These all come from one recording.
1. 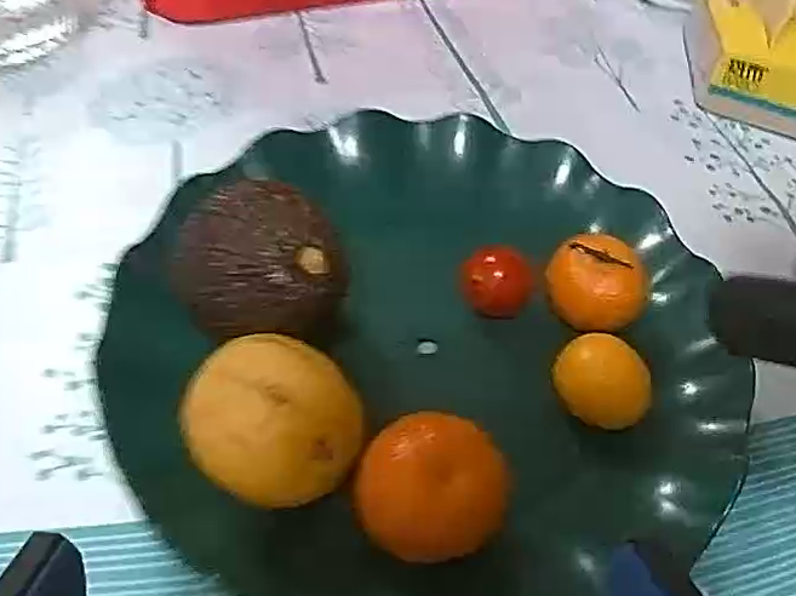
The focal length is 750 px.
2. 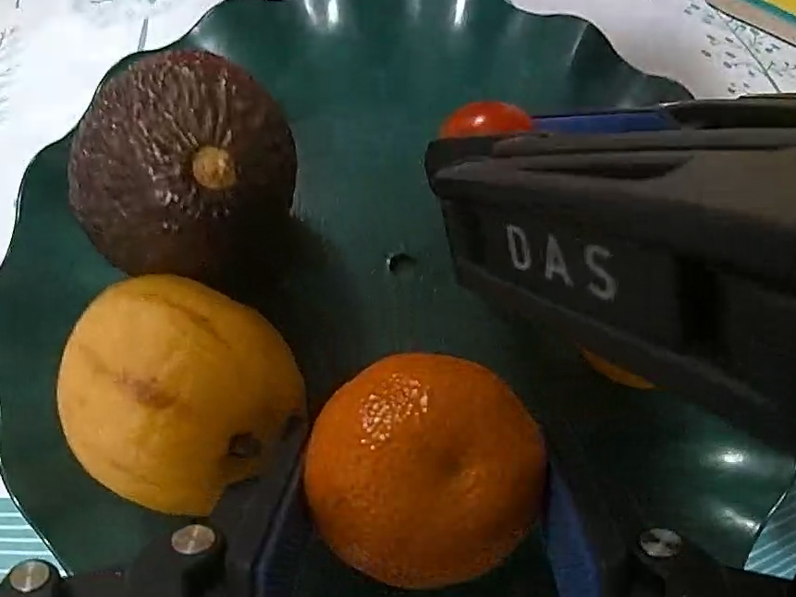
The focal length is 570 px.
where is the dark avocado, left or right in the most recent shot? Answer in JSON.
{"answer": "left"}
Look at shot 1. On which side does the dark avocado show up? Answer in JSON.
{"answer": "left"}
